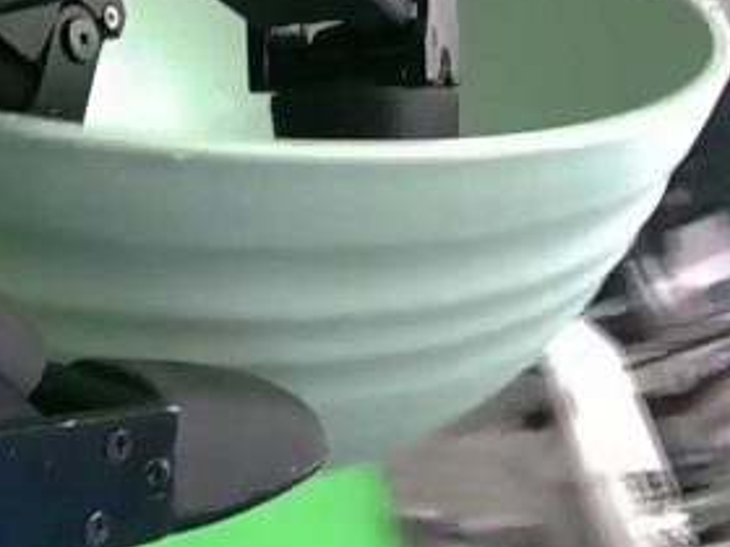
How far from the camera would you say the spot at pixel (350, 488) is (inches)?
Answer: around 31.3 in
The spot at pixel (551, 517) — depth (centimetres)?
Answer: around 172.8 cm
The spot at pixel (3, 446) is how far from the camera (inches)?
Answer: around 4.1 in
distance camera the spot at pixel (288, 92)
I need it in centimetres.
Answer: around 16.4 cm
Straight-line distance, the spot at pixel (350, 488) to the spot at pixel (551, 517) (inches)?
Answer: around 39.9 in
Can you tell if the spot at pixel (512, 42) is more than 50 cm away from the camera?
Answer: no
